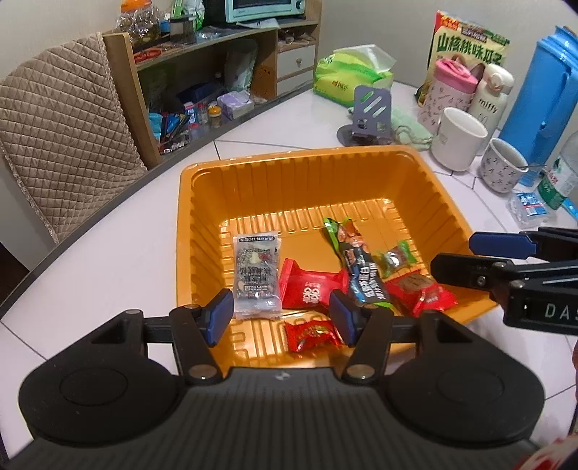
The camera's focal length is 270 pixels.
the small green-ended sweet at x=395, y=259 ↔ the white table at x=108, y=260 distance (inches):
13
the small red candy at x=312, y=336 ↔ the red packet at x=421, y=293 distance (inches):
4
the orange tray at x=426, y=173 ↔ the spot at pixel x=90, y=285 distance (inches):
16
the spot at pixel x=315, y=292 ↔ the spot at pixel x=148, y=93 distance (inches):
43
the red pouch at x=310, y=289 ↔ the long dark bar at x=356, y=267 distance (inches):
2
the spot at pixel x=457, y=163 ↔ the spot at pixel x=255, y=325 distance (inches):
15
